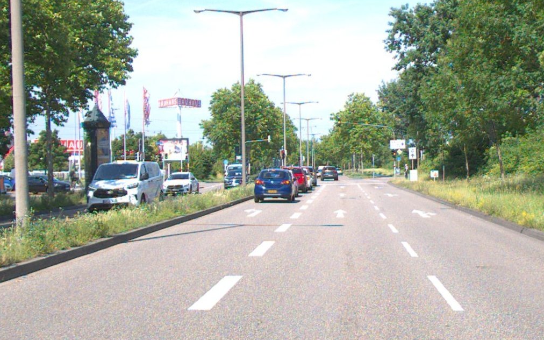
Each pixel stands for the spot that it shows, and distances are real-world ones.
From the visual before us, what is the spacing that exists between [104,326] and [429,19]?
198ft

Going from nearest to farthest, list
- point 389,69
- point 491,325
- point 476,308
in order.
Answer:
point 491,325, point 476,308, point 389,69

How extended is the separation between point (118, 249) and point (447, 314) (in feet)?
29.8

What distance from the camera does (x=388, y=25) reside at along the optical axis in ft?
230

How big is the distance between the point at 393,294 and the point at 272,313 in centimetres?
209

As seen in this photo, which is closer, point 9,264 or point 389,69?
point 9,264

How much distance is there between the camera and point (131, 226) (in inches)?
792

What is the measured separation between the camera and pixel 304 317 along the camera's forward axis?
30.5ft

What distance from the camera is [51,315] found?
9454mm

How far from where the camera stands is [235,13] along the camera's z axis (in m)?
49.6

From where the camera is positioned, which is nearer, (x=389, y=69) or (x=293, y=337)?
(x=293, y=337)

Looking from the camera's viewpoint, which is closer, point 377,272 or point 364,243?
point 377,272

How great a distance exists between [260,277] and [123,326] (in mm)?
3980

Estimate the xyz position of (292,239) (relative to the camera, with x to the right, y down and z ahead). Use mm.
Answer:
(471, 1473, 19490)

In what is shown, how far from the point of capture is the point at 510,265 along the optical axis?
1384 cm

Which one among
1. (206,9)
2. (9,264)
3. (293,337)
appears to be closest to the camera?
(293,337)

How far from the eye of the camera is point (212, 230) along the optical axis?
72.8 feet

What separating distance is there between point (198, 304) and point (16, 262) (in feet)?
13.7

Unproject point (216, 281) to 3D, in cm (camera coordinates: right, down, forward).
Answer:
(-77, 148, 1231)

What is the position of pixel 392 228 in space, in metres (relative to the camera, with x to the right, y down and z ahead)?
(3.16, 1.47, 22.62)

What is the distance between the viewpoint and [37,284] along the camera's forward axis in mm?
11981

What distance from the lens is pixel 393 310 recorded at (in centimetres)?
958

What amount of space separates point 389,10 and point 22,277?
58.8 meters
